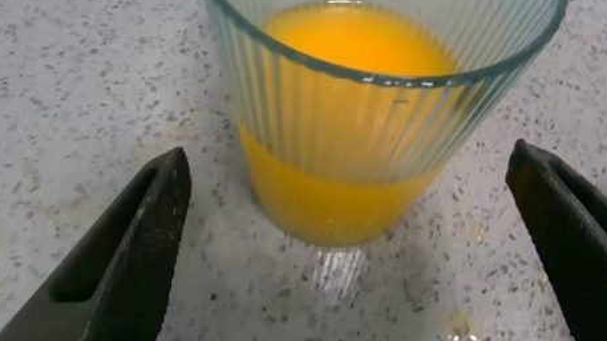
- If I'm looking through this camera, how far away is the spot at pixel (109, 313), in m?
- Around 0.075 m.
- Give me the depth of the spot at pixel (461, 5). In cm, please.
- The spot at pixel (461, 5) sits about 12.4 cm away.
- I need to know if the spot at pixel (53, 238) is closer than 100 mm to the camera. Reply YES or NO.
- NO
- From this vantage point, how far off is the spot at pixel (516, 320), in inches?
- 6.3 in from the camera.
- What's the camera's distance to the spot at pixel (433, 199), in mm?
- I'd estimate 182 mm.
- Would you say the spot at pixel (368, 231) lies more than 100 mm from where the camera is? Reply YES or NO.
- YES
